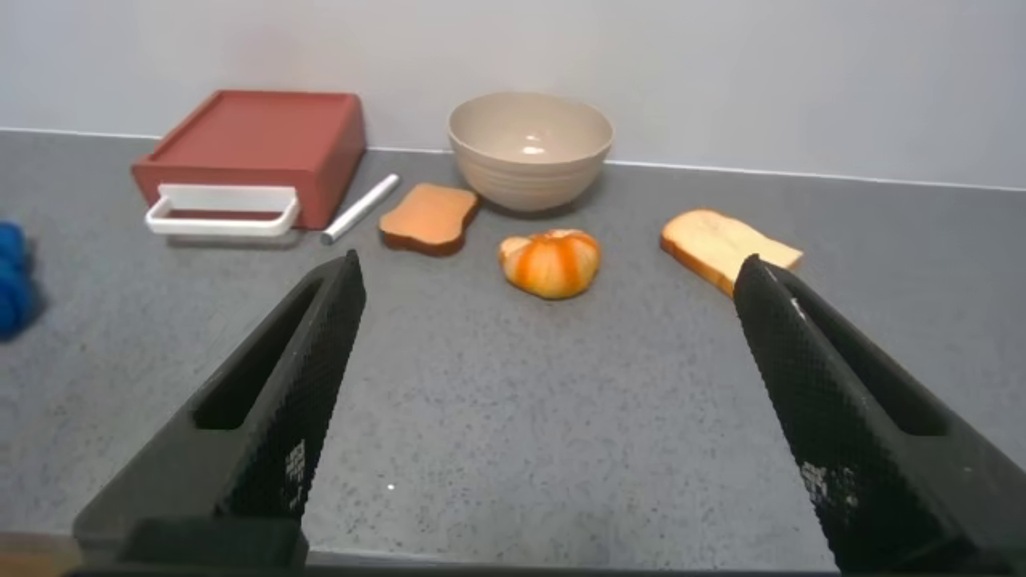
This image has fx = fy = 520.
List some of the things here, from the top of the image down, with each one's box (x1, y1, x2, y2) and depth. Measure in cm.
red box: [131, 90, 366, 229]; 60.7 cm
beige bowl: [449, 91, 614, 212]; 69.5 cm
white marker: [321, 173, 399, 245]; 59.8 cm
brown toast slice: [380, 184, 479, 256]; 58.5 cm
white bread slice: [660, 208, 802, 298]; 57.1 cm
orange striped bread roll: [499, 229, 601, 298]; 50.8 cm

